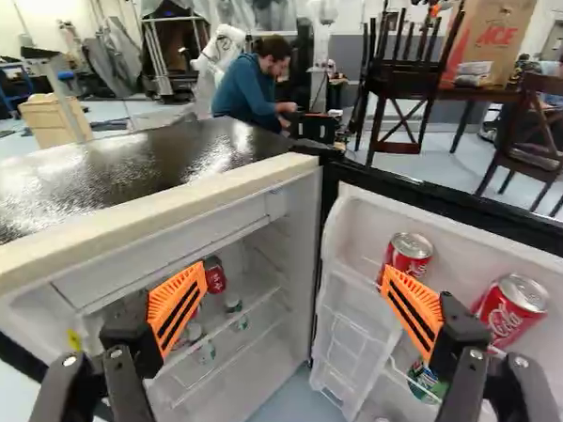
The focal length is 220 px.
Query: Is it the case that the red can located at <214, 274> is closer to the camera than the surface at <517, 336>? Format: JSON
Result: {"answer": false}
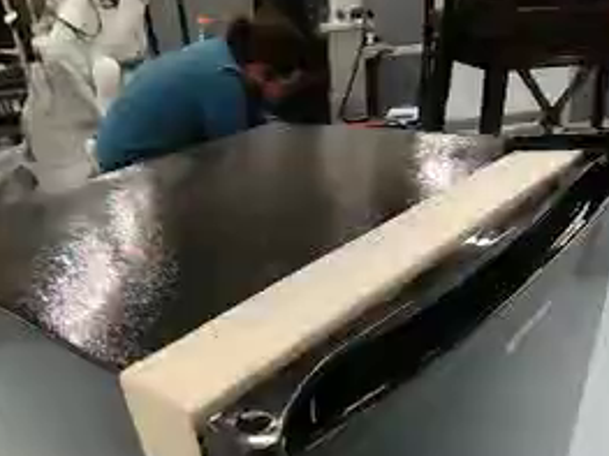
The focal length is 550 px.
Query: Is it the case that the cream strip located at <341, 265> is closer to the camera than the surface at <346, 362>? Format: JSON
Result: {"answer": false}
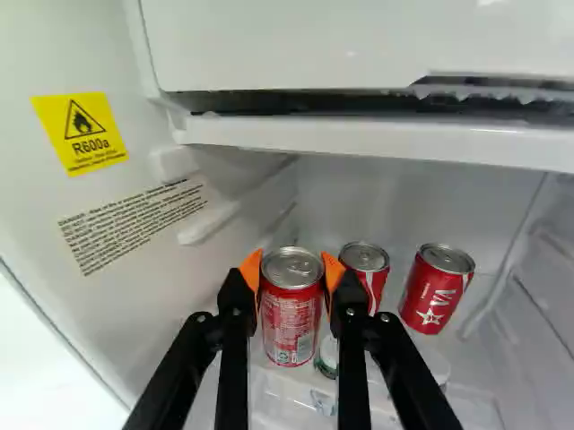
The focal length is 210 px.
Query: Is it the case that the surface at <337, 138> is closer to the camera than the red can located at <291, 313>? Format: JSON
Result: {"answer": true}
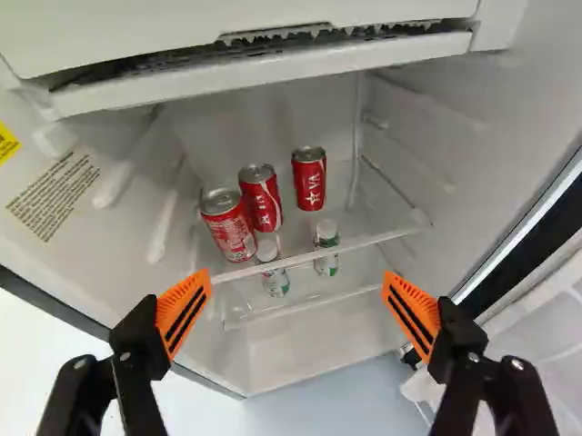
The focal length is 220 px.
Query: Is it the case that the surface at <331, 404> is closer to the camera than the surface at <432, 341>? Format: JSON
Result: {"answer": false}
